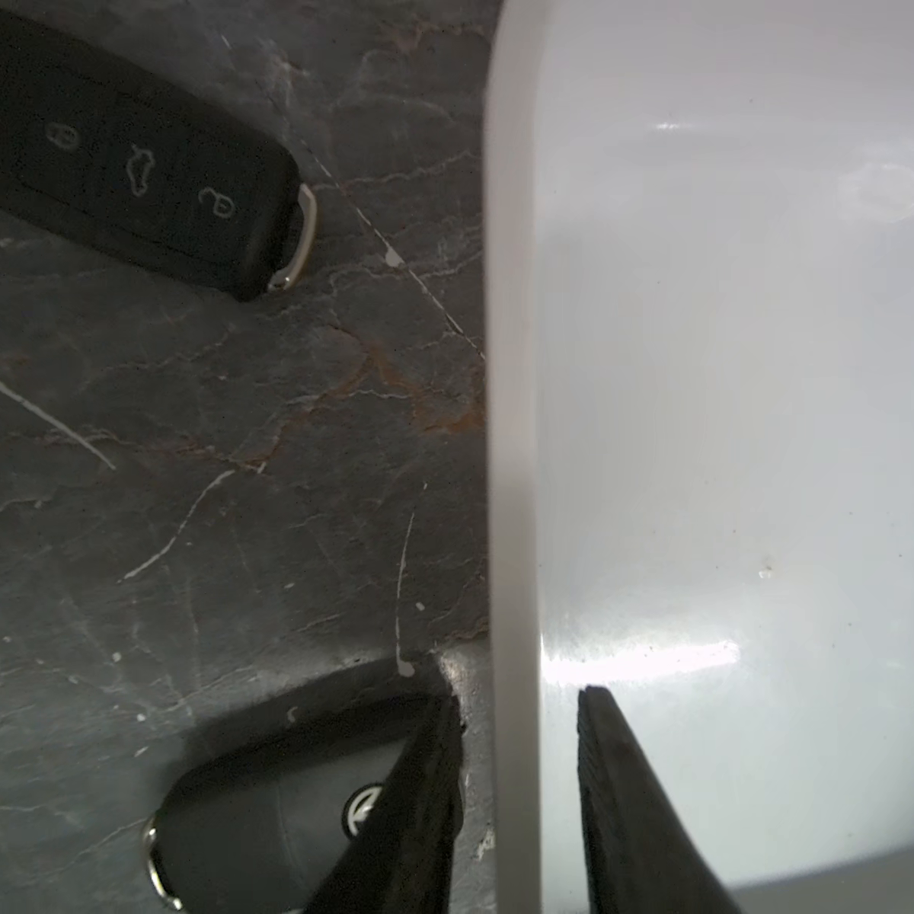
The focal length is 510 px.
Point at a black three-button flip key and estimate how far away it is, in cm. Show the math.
Pixel: (41, 122)
Endpoints: (77, 240), (149, 73)
Span in pixels = sqrt((149 - 77)**2 + (240 - 73)**2) = 182 px
Real span ~ 3.3 cm
Depth = focal length * real span / span in pixels = 510 * 3.3 / 182 = 9.2 cm
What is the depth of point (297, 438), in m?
0.119
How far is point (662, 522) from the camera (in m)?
0.131
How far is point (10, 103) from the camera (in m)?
0.094
